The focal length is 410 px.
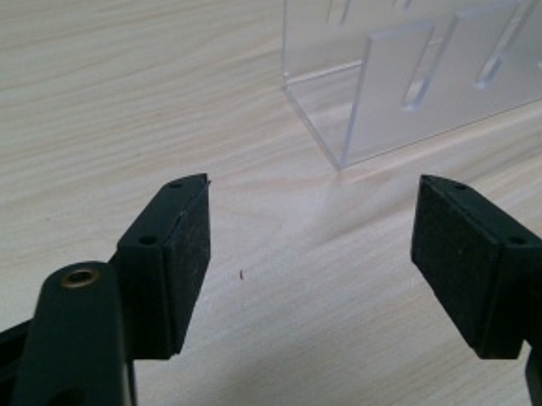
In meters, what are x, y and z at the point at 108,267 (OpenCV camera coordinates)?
(-0.030, 0.012, 0.076)

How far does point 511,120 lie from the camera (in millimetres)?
205

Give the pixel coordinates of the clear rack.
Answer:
(449, 66)

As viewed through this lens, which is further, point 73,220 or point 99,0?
point 99,0

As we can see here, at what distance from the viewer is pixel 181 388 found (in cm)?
13.3

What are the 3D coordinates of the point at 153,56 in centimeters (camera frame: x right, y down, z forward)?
(-6.6, -8.2, 23.1)

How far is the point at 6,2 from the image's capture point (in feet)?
0.853

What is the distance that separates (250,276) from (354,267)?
1.62 inches

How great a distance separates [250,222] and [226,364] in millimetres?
57

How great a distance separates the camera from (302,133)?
19.9 cm

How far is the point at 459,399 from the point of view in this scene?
13.2cm

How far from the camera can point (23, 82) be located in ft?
0.712

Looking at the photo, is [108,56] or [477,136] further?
[108,56]

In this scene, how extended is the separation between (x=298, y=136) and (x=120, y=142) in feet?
0.279

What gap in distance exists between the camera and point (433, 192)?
100 mm

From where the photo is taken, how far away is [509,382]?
0.135 meters

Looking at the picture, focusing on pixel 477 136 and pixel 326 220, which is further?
pixel 477 136

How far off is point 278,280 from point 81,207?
89mm
